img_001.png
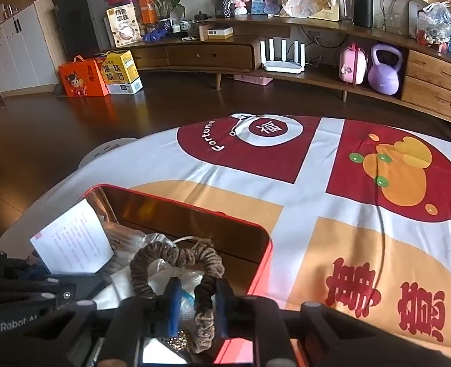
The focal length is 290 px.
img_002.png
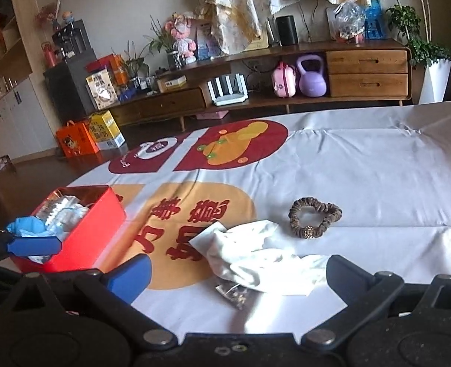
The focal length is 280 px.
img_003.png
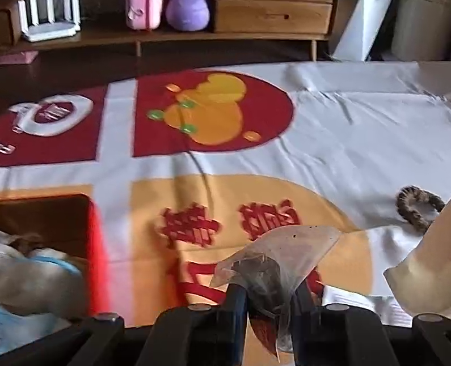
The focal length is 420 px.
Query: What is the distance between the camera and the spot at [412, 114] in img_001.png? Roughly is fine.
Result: approximately 135 cm
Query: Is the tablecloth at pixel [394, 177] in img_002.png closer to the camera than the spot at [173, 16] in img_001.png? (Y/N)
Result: Y
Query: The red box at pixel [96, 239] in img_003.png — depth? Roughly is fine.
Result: approximately 30 cm
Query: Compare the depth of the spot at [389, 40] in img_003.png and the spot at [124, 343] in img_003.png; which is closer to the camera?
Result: the spot at [124, 343] in img_003.png
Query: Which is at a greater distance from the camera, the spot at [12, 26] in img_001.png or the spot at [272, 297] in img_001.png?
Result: the spot at [12, 26] in img_001.png
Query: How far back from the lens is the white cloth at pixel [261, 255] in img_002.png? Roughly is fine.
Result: approximately 28 cm
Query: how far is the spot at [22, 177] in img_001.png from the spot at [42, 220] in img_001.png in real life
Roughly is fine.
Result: approximately 141 cm
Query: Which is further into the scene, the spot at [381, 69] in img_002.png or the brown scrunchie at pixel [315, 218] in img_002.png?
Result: the spot at [381, 69] in img_002.png
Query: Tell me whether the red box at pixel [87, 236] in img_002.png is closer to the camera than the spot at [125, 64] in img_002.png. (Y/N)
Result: Y
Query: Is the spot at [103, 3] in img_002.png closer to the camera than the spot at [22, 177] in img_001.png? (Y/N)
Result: N
